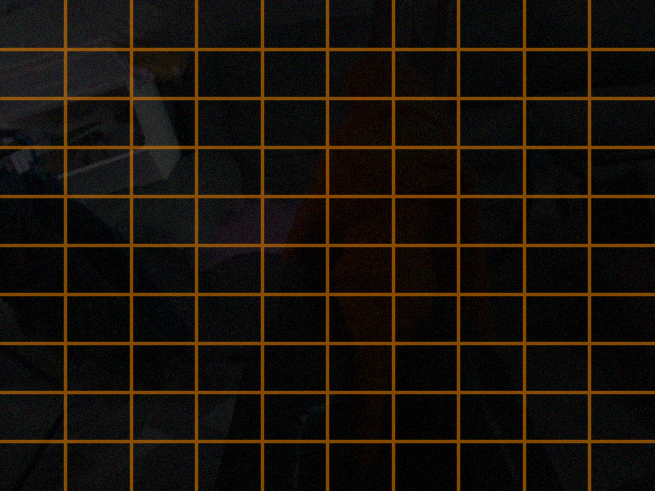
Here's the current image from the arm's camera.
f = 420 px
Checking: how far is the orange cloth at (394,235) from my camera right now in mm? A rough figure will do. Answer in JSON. {"answer_mm": 67}
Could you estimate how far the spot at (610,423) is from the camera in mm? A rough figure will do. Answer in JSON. {"answer_mm": 1031}
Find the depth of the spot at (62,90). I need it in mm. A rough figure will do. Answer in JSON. {"answer_mm": 1105}
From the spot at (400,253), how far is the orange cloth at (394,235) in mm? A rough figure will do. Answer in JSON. {"answer_mm": 3}
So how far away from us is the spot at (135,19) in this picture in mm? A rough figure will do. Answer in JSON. {"answer_mm": 1409}
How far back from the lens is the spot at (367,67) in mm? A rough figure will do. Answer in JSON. {"answer_mm": 79}
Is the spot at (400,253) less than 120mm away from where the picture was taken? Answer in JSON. {"answer": true}
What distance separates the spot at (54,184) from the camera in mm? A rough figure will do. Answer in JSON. {"answer_mm": 849}
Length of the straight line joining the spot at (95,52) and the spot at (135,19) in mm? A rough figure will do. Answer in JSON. {"answer_mm": 477}
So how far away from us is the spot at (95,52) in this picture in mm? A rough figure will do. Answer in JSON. {"answer_mm": 1037}
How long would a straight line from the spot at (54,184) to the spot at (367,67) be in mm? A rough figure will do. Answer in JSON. {"answer_mm": 970}
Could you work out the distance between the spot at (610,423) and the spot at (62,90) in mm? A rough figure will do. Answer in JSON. {"answer_mm": 1677}
